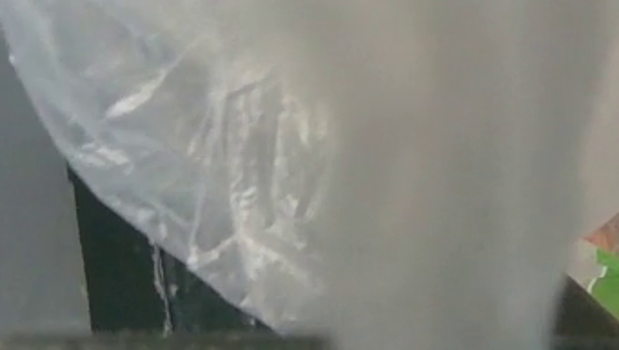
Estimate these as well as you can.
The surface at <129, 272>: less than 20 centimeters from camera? No
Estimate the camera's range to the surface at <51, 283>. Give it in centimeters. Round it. 54 centimeters
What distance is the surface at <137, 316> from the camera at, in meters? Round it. 0.49 meters
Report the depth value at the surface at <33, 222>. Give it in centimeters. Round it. 57 centimeters
